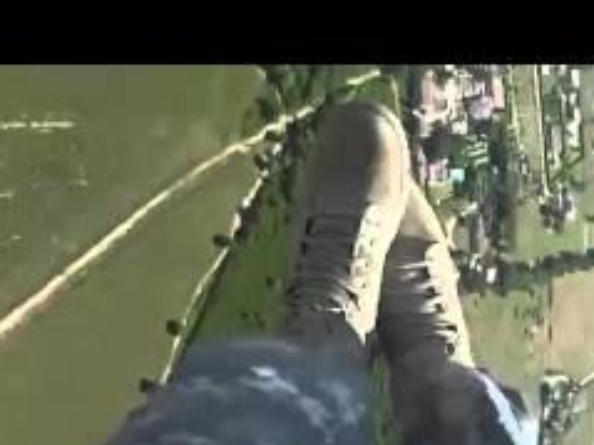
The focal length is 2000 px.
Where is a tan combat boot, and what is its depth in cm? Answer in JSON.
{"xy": [346, 224], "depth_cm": 198.6}
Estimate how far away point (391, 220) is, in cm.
200.9
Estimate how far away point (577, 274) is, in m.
2.138
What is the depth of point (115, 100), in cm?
206.3
